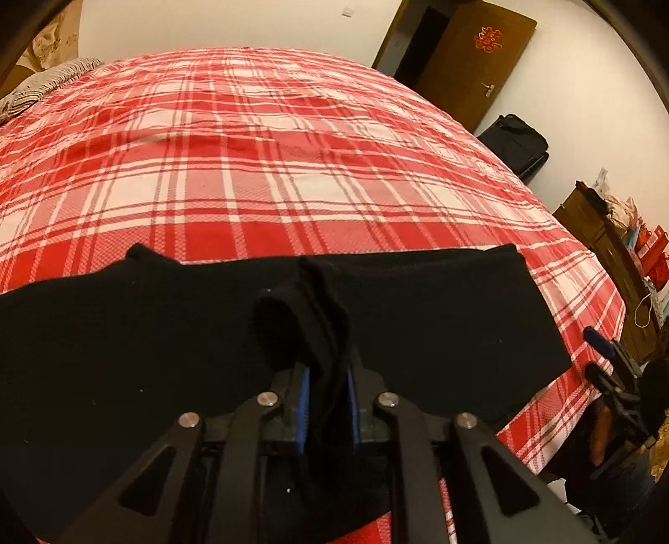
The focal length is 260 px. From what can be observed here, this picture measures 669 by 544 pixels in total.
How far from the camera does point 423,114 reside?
0.571 meters

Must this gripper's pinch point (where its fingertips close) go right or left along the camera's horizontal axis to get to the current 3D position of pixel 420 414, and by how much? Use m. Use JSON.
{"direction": "right", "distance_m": 0.030}

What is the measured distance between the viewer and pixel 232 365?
0.339ft

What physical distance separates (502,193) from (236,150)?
0.484m

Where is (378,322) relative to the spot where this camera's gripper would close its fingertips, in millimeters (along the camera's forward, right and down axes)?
(9, 29, -14)

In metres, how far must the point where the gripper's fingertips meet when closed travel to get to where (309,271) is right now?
0.043

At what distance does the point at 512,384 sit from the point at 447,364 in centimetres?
7.3

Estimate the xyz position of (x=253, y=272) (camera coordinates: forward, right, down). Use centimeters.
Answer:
(12.6, -3.7, -0.7)

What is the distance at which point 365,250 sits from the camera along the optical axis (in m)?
0.192

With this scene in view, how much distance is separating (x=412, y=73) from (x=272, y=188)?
169.68 inches

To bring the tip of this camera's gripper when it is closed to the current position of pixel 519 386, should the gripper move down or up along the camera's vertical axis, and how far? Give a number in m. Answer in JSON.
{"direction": "down", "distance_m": 0.045}

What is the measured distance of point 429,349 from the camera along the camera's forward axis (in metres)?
0.141

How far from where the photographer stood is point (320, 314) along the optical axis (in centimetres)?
11.4

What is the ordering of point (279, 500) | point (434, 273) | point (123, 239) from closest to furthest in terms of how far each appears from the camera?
point (279, 500) < point (123, 239) < point (434, 273)

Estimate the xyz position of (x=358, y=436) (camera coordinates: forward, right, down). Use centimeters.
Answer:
(6.5, 0.9, 4.4)

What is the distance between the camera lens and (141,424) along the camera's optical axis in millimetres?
78

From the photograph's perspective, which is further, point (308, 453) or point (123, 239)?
point (123, 239)

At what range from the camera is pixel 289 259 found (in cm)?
14.4

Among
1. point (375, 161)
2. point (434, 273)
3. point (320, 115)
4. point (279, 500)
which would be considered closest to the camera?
point (279, 500)

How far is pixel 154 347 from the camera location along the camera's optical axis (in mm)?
94

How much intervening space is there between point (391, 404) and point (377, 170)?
0.865 ft

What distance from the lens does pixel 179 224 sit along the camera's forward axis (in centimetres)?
14.8

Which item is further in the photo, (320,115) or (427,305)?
(320,115)

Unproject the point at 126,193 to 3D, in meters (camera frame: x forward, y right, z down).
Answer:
(0.147, -0.158, -0.072)

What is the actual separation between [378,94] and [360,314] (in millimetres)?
671

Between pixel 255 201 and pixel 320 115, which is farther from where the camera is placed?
pixel 320 115

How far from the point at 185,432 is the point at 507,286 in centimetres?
25.4
